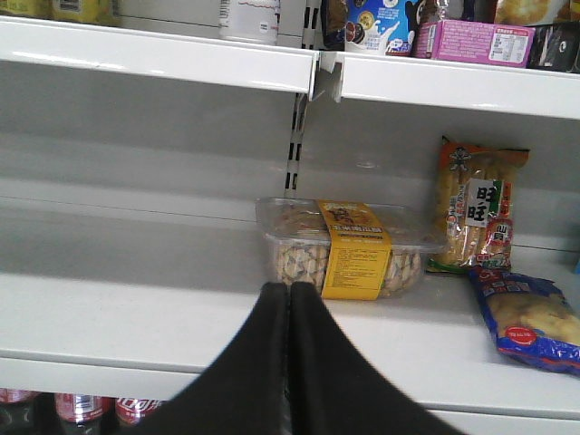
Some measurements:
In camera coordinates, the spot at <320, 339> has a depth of 8.7 cm.
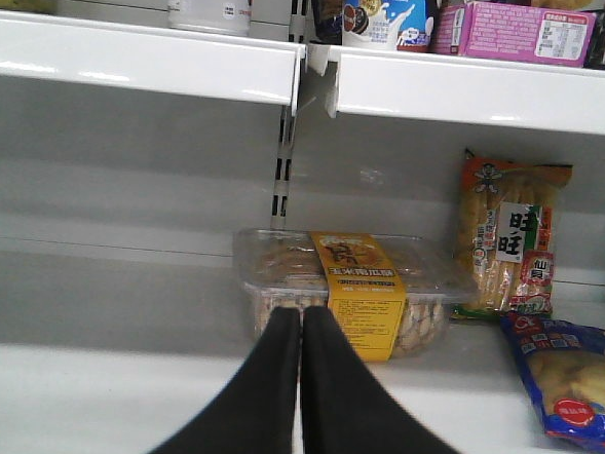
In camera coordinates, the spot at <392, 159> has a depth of 66.0 cm.
